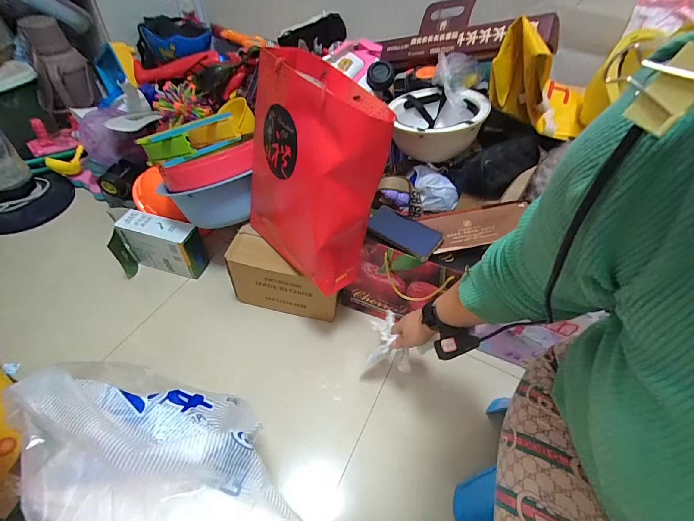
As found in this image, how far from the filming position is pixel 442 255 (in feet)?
2.371

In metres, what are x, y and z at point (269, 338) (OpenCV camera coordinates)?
(-0.205, 0.206, 0.897)

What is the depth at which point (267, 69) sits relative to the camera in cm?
54.8

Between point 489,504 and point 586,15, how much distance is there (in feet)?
3.761

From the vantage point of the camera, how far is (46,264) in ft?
3.306

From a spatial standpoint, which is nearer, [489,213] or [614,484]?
[614,484]

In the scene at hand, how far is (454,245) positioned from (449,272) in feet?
0.201

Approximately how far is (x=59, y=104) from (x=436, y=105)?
1172mm

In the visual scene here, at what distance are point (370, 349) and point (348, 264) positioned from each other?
1.068 ft

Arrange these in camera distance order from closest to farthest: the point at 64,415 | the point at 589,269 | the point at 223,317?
the point at 589,269 < the point at 64,415 < the point at 223,317

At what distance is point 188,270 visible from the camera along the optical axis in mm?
914

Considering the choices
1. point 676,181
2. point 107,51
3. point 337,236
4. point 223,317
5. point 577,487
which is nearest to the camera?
point 676,181

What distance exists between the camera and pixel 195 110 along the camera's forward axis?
1.011 metres

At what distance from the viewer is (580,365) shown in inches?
13.96

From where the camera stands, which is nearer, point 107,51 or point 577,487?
point 577,487

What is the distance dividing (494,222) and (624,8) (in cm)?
70.5

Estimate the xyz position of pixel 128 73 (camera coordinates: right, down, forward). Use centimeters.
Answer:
(-71.3, -61.1, 111.0)

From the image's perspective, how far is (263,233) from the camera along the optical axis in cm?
80.0

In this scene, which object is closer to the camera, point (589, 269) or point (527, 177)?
point (589, 269)

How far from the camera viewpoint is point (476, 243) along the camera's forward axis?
716 millimetres

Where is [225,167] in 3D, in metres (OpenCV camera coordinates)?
(-0.271, -0.207, 0.756)

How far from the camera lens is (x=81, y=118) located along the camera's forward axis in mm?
973

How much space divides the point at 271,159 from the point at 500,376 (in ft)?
2.376
